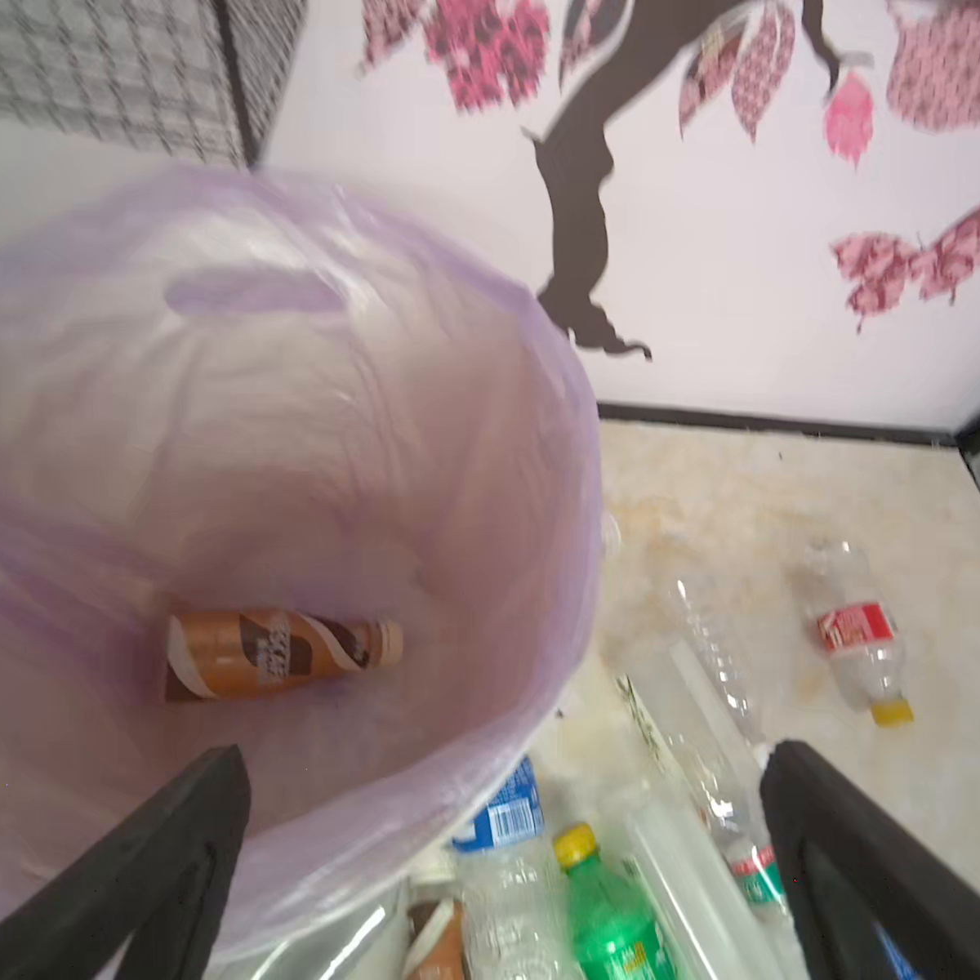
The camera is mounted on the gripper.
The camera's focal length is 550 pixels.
Prompt: Which edge of the image, right or left, is the yellow cap located at (576, 842) closer to than the gripper is?
Response: Right.

Prompt: From the camera's view, which way, left or right, would the gripper need to slide to meet the green bottle located at (619, 951)?
Response: Right.

